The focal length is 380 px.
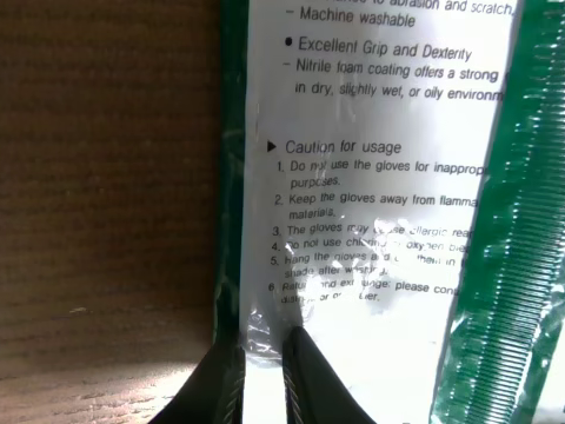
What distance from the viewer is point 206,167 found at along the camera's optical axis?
8.1 cm

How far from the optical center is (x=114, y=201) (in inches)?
3.05

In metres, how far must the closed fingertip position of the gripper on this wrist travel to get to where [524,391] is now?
0.07

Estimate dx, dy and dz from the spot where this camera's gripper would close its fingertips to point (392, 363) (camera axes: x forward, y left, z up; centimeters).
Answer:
(0.5, -3.5, -0.5)

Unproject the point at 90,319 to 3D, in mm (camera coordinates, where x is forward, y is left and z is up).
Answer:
(83, 43, -24)

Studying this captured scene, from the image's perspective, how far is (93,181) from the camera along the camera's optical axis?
0.246 feet

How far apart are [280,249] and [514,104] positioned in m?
0.06

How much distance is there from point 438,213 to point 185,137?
2.30 inches

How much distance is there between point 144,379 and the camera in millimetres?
91

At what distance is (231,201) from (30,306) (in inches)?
1.91

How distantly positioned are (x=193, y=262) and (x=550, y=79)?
0.09m

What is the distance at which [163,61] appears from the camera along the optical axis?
7.3 cm

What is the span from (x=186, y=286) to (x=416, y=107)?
6.3 centimetres

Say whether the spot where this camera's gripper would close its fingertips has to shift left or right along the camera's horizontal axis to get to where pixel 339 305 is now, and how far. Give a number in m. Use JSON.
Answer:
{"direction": "right", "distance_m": 0.020}

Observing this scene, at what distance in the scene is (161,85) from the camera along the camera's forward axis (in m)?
0.07

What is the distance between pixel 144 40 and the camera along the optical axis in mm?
71

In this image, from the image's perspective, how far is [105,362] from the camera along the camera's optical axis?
0.284 feet

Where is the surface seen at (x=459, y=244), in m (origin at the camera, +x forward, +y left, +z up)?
(0.092, -0.041, -0.008)

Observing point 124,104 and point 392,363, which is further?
point 392,363

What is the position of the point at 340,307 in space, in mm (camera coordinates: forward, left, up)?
(91, -14, -23)

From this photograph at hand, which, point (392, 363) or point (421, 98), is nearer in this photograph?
point (421, 98)

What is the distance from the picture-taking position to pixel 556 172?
0.09 m

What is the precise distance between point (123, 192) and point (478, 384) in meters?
0.10

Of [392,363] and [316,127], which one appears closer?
[316,127]
